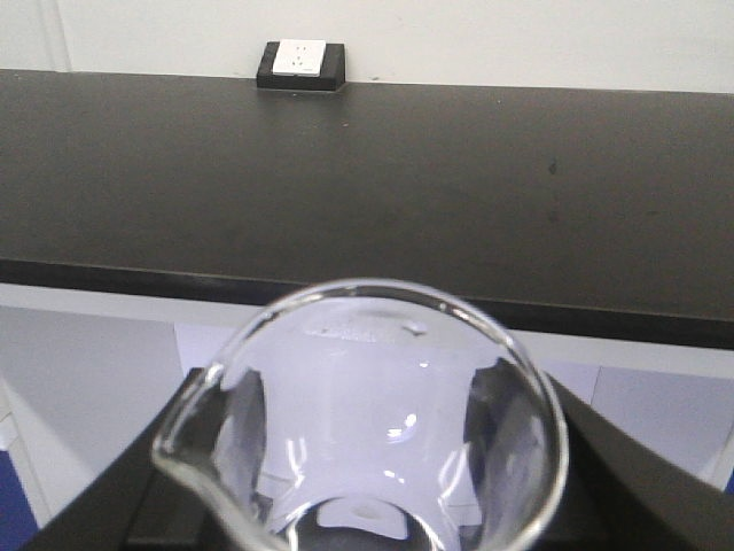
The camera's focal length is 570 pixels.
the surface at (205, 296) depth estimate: 44.6 cm
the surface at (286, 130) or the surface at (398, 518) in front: The surface at (398, 518)
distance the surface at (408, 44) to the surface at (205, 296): 74.5 cm
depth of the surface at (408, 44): 103.1 cm
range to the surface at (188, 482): 8.1 cm
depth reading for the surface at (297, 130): 78.6 cm
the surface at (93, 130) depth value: 78.5 cm
